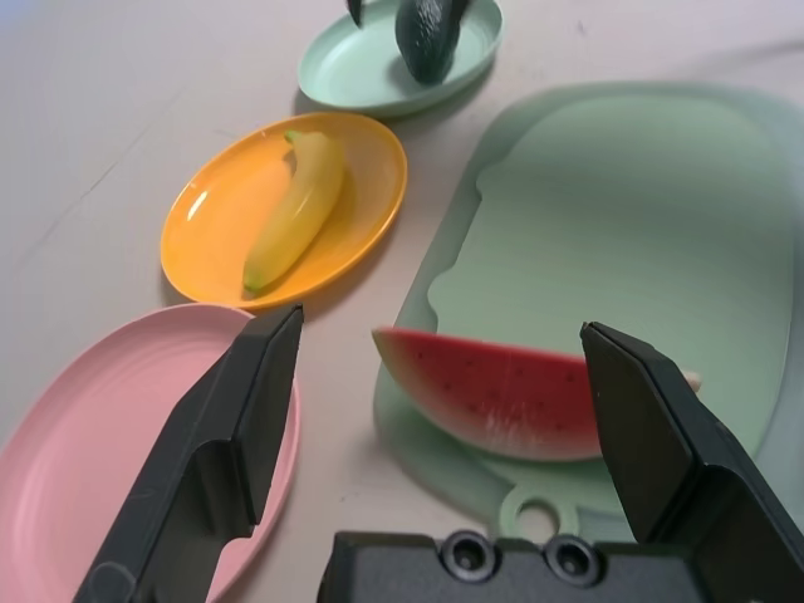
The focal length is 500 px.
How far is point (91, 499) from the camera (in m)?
0.29
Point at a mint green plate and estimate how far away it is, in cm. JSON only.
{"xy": [353, 69], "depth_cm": 48.2}
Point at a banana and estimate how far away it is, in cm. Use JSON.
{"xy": [292, 226], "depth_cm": 34.6}
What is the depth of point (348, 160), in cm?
40.2
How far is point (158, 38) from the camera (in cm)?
65.8
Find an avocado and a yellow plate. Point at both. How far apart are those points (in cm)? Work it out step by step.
Avocado: at (429, 24), depth: about 38.5 cm
Yellow plate: at (216, 219), depth: about 40.7 cm
Gap in the image plane: about 22.8 cm
Depth gap = 40.7 - 38.5 = 2.2 cm
Distance = sqrt(gap in the image plane^2 + depth gap^2) = sqrt(22.8^2 + 2.2^2) = 22.9 cm
